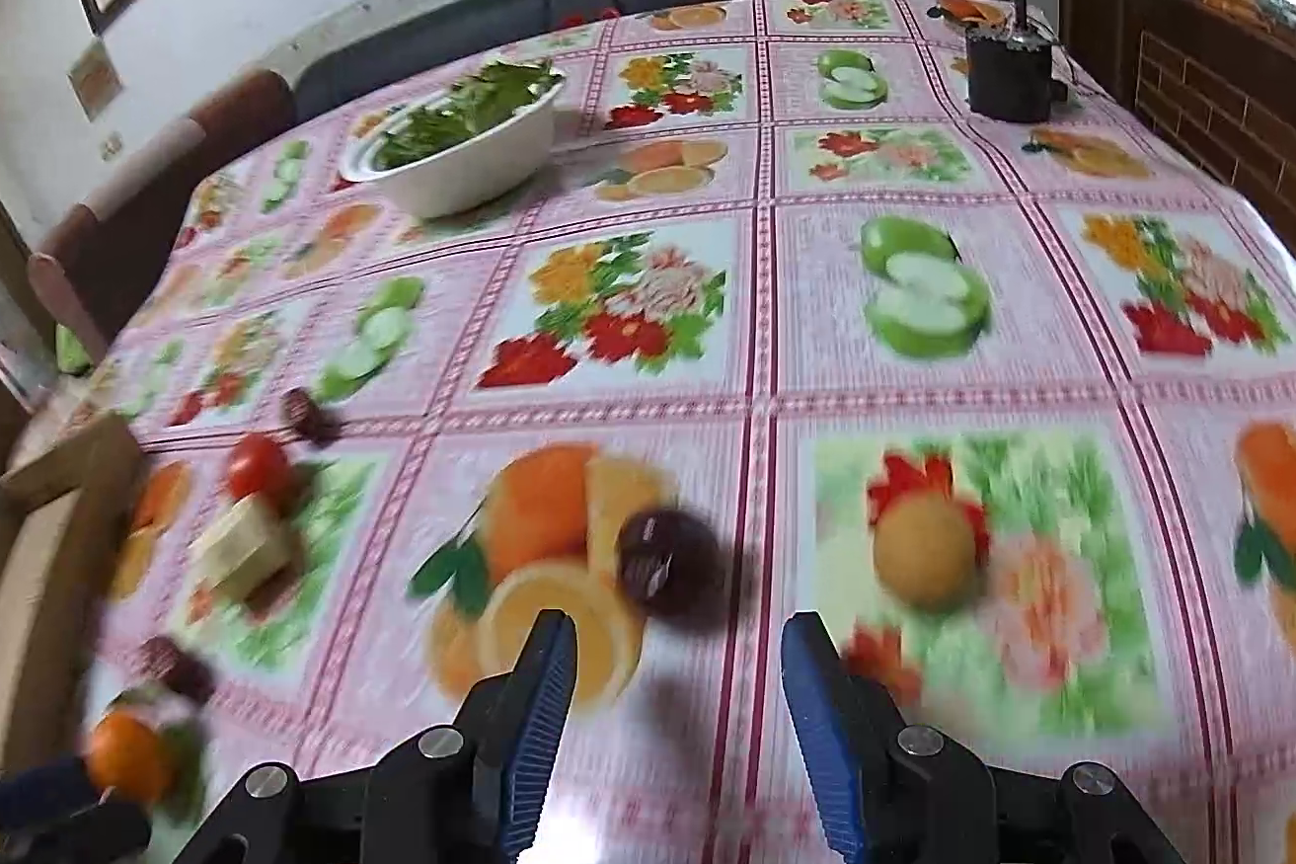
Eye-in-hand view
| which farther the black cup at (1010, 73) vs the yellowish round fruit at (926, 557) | the black cup |
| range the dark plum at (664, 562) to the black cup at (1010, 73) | 36 centimeters |
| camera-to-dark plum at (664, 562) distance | 14 centimeters |
